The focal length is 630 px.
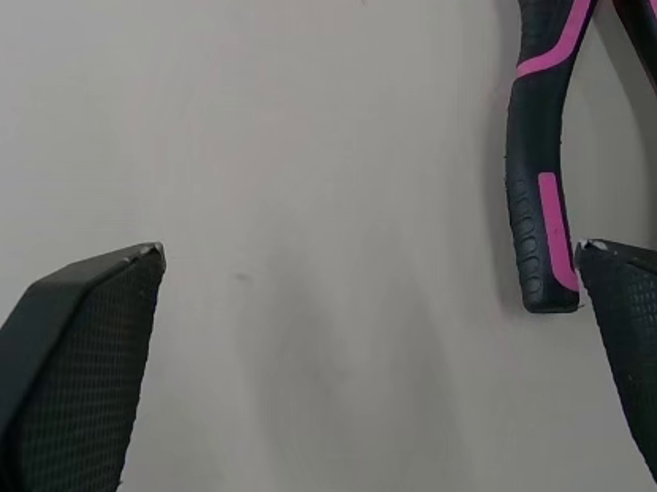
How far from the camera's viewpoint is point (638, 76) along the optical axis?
0.18 meters

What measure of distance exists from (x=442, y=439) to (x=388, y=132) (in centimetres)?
8.5

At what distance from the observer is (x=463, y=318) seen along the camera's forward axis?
171 mm

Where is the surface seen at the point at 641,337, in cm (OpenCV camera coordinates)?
(4.3, 1.2, 8.5)

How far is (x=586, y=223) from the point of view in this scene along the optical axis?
0.17 m

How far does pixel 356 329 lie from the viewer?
0.562ft

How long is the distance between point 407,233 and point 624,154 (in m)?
0.07

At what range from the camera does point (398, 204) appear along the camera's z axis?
0.17 meters

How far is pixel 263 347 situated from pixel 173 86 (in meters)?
0.08

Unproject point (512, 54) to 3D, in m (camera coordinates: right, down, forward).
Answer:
(0.054, -0.056, 0.180)

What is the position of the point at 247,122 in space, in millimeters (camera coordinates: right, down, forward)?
(-24, -35, 176)

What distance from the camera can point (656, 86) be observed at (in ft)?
0.54

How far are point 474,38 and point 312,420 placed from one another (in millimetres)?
118

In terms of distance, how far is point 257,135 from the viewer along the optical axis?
176 millimetres

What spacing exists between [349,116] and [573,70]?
6.8 cm

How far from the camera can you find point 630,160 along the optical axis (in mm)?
177

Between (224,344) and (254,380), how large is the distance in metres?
0.01

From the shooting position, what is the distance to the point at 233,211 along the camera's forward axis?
0.572 feet
